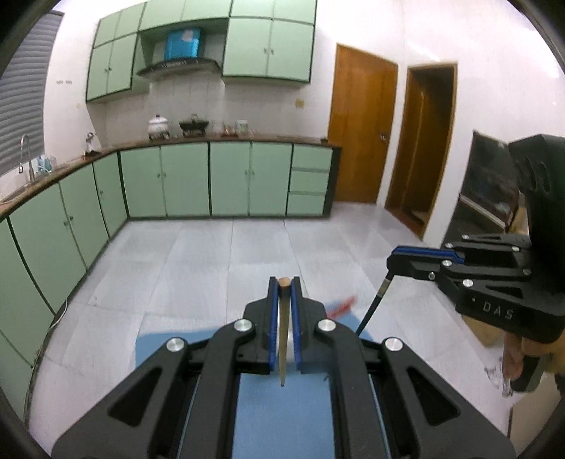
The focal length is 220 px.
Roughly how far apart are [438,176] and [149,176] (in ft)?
12.09

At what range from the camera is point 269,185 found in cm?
196.1

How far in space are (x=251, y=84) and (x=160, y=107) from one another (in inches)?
40.68

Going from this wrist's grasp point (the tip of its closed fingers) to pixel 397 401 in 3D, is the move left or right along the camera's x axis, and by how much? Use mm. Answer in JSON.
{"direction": "right", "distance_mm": 34}

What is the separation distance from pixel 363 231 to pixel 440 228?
0.84 metres

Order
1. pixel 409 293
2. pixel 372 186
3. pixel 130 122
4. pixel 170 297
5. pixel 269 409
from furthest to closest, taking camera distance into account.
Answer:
pixel 372 186
pixel 130 122
pixel 409 293
pixel 170 297
pixel 269 409

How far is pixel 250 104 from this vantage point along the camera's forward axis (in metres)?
2.01

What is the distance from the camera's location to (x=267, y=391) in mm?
353

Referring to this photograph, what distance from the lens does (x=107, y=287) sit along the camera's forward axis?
107.4cm

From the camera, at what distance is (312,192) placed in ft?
6.77

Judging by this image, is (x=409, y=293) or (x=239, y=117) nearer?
(x=409, y=293)

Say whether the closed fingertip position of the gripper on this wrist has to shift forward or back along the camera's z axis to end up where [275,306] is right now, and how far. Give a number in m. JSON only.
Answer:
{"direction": "back", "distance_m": 0.037}

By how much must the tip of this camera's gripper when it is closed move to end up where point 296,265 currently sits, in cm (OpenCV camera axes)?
(9.4, 20.7, 141.7)

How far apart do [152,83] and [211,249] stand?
1.98m

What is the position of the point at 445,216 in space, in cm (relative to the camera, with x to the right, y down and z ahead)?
(161.2, -14.9, 173.1)

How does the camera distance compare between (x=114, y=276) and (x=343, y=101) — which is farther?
(x=343, y=101)

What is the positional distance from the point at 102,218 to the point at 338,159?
86.31 inches

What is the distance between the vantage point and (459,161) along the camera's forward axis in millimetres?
1447

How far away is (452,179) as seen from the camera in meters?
1.59

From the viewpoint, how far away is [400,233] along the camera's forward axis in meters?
2.16

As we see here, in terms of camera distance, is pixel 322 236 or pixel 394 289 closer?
pixel 394 289

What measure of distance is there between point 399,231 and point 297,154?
139.5 cm

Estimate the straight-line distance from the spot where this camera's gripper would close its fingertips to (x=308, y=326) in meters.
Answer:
0.05

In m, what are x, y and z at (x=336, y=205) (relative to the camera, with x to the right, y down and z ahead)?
(0.659, -0.333, 2.658)

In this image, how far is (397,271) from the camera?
0.478ft

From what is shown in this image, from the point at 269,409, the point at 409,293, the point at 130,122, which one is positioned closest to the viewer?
the point at 269,409

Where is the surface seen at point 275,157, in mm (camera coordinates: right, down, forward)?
(-74, -652, 1835)
